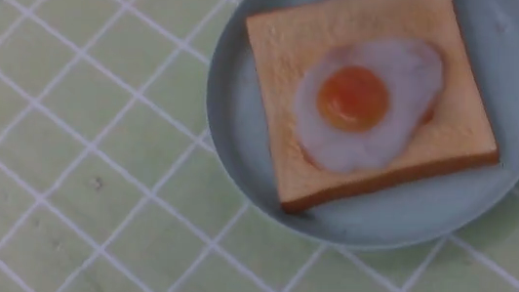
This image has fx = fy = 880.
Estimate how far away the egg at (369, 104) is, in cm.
47.1
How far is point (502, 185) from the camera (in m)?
0.453
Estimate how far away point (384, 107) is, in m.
0.464
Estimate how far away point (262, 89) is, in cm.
48.6
